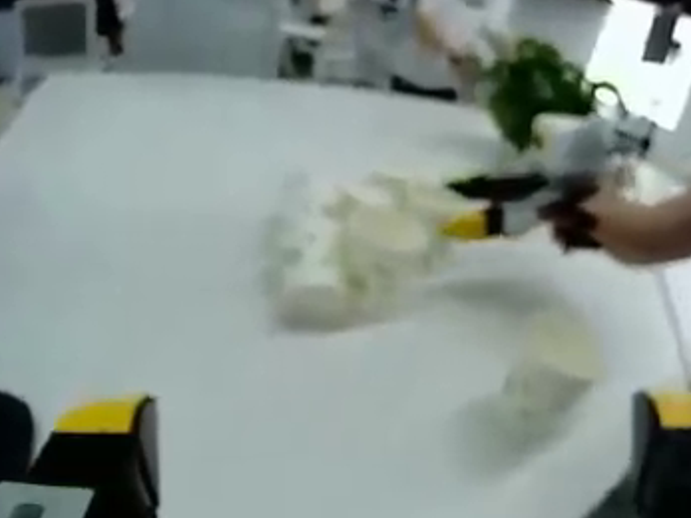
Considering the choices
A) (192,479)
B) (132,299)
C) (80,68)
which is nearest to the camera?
(192,479)

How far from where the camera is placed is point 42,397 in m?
0.23

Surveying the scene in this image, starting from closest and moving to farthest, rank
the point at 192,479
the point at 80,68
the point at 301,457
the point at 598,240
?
the point at 192,479
the point at 301,457
the point at 598,240
the point at 80,68

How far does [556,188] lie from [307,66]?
107.57 inches

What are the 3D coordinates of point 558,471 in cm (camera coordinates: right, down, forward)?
(15.7, 16.7, 26.6)

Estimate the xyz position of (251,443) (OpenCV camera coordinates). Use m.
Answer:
(-0.062, 0.120, 0.253)

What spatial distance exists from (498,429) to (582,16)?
21.549 ft

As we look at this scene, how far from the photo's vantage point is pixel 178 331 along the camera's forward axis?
316mm

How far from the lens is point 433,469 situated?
0.26 metres

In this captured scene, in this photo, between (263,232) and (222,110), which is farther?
(222,110)

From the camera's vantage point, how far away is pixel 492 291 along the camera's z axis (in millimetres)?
460

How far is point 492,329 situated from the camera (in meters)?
0.40

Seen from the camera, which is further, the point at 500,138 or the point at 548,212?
the point at 500,138

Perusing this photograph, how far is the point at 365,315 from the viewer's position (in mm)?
386

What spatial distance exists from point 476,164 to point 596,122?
1.763 ft

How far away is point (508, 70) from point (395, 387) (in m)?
0.77

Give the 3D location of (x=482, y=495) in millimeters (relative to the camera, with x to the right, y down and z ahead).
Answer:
(88, 163, 246)

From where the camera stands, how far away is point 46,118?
598 millimetres

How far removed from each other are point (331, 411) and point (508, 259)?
351mm

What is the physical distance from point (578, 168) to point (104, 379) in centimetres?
44.4

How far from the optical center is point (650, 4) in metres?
3.92

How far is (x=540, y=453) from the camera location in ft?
0.92

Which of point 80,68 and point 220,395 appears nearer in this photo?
point 220,395
